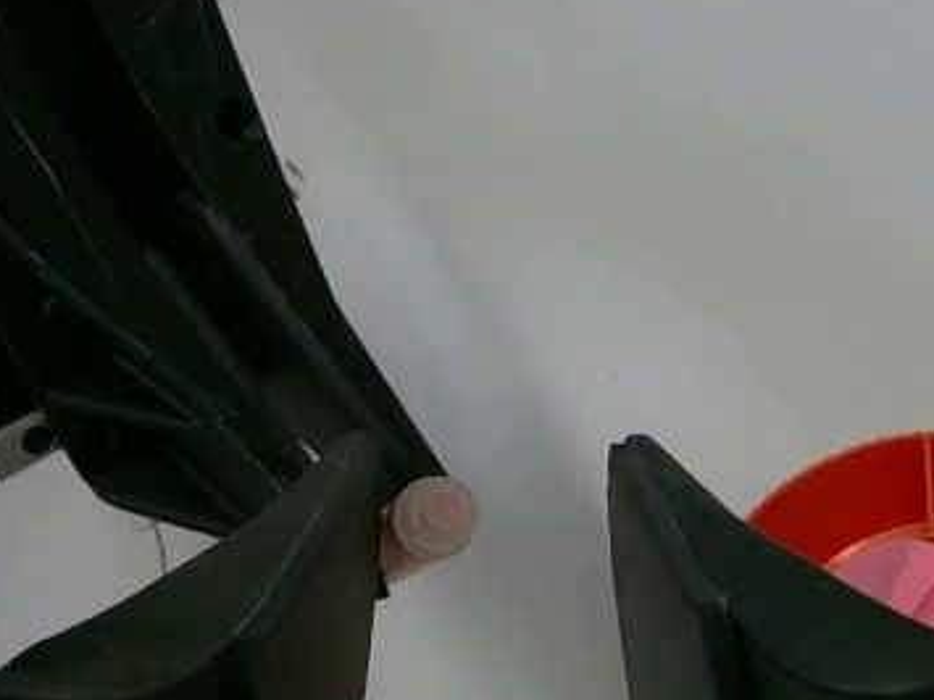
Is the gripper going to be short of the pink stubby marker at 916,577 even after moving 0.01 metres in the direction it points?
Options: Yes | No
Yes
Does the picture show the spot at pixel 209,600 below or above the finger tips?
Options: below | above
below
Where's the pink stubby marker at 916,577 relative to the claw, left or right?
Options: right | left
right
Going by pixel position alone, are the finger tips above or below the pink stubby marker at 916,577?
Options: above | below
above
